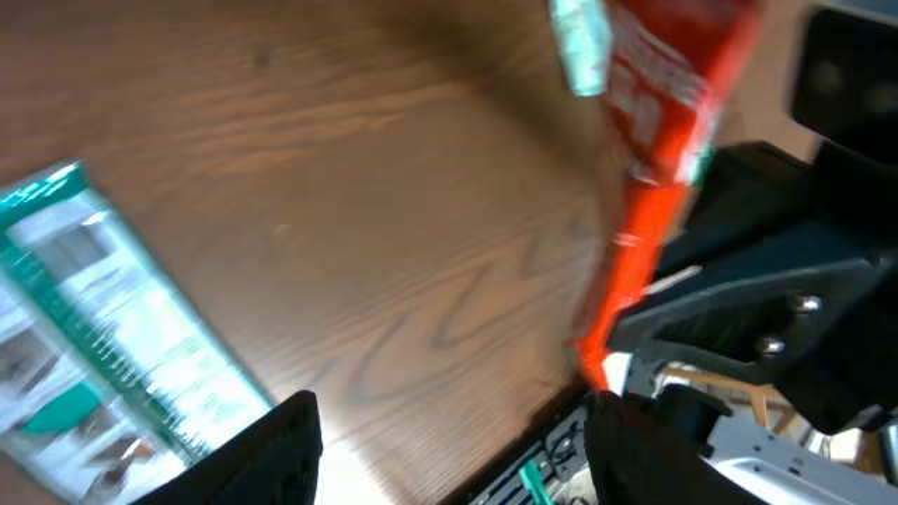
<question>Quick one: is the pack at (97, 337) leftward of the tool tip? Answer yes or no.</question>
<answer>Yes</answer>
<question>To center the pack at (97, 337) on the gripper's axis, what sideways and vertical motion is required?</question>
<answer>Left 9.8 inches, down 4.8 inches</answer>
